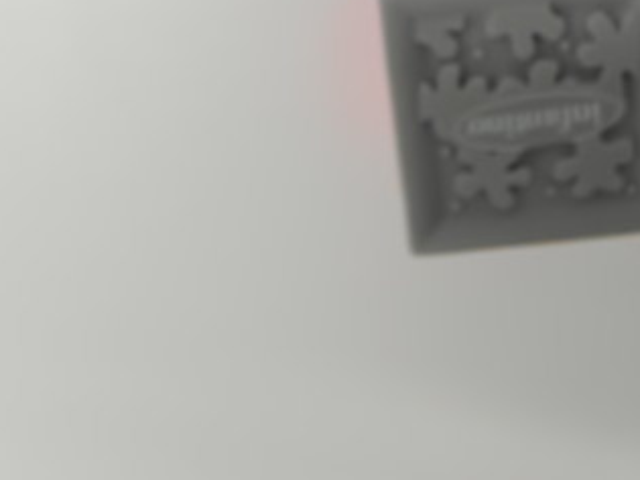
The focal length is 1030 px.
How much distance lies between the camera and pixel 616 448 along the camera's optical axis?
34.1 centimetres

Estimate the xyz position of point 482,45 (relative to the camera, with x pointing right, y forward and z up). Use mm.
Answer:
(31, 196, 38)

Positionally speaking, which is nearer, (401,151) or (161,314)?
(401,151)

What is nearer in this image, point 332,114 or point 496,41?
point 496,41

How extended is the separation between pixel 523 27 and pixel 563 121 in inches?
0.80

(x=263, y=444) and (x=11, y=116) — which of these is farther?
(x=263, y=444)

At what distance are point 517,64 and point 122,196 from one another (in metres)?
0.161

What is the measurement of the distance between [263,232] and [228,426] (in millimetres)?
69

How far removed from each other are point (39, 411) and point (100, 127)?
100 mm

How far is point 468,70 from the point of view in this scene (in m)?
0.198

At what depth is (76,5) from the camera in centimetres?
30.4

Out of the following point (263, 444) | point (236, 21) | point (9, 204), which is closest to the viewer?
point (236, 21)

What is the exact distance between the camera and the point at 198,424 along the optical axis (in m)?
0.347

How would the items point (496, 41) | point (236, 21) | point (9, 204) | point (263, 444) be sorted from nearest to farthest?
1. point (496, 41)
2. point (236, 21)
3. point (9, 204)
4. point (263, 444)

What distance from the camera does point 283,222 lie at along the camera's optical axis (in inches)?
12.69

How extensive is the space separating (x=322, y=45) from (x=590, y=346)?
5.10 inches

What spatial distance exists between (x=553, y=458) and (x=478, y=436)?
0.027 m

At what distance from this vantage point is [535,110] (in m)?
0.198

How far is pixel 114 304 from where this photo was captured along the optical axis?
335 mm

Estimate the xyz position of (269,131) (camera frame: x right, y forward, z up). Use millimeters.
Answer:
(-15, 313, 33)

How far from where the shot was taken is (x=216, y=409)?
345mm

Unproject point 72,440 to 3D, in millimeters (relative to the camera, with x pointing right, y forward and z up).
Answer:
(-82, 352, -66)

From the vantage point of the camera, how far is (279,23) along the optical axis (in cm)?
30.2
